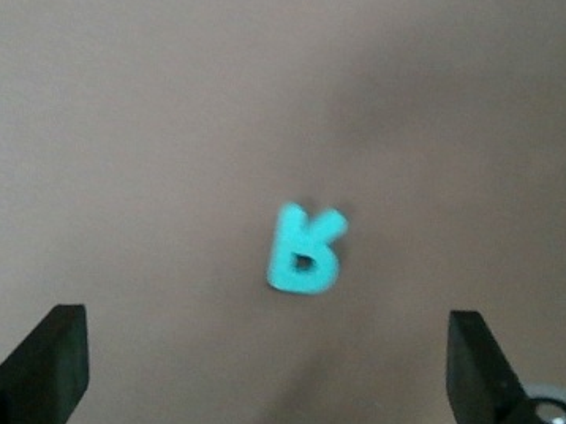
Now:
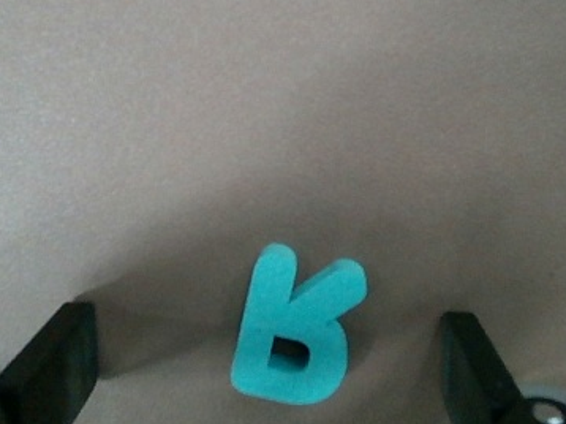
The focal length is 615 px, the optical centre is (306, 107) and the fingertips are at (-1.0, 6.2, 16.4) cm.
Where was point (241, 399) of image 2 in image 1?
[274, 293]
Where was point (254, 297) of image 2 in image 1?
[278, 231]
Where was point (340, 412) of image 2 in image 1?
[336, 298]
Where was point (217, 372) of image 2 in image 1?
[256, 275]
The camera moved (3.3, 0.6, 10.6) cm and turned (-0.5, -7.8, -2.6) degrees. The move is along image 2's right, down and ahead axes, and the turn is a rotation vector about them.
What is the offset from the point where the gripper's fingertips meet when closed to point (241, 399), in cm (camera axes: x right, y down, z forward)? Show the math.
Same point in image 1: (274, 293)
Lens distortion: small
Without the rotation = (274, 293) rotated by (0.5, 7.8, 2.6) degrees = (350, 288)
Shift in y = 288 - 399 = -111 px
Pixels from centre = 288 - 107 = 181 px
Depth = (focal length * move down - pixels from centre * move ahead) / shift = (615 * 0.6 - 181 * 10.6) / (-111) = (369 - 1918.6) / (-111) = -1549.6 / (-111) = 14.0 cm
Right of the camera = (x - centre x) * depth / focal length = (241 - 306) * 14.0 / 615 = -1.5 cm
Down from the camera = (y - centre y) * depth / focal length = (399 - 107) * 14.0 / 615 = 6.6 cm
Offset = (right, down, depth) - fingertips = (-1.5, 6.6, 14.0) - (-1.0, 6.2, 16.4) = (-0.5, 0.4, -2.4) cm
Is that point where the fingertips would close? yes
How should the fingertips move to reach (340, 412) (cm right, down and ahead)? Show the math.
Same point in image 1: (336, 298)
Lens distortion: small
Without the rotation = (336, 298) rotated by (0.5, 7.8, 2.6) degrees = (412, 298)
Shift in y = 298 - 412 = -114 px
Pixels from centre = 298 - 107 = 191 px
Depth = (focal length * move down - pixels from centre * move ahead) / shift = (615 * 0.6 - 191 * 10.6) / (-114) = (369 - 2024.6) / (-114) = -1655.6 / (-114) = 14.5 cm
Right of the camera = (x - centre x) * depth / focal length = (340 - 306) * 14.5 / 615 = 0.8 cm
Down from the camera = (y - centre y) * depth / focal length = (412 - 107) * 14.5 / 615 = 7.2 cm
Offset = (right, down, depth) - fingertips = (0.8, 7.2, 14.5) - (-1.0, 6.2, 16.4) = (1.8, 1.0, -1.9) cm
Is that point where the fingertips would close? yes
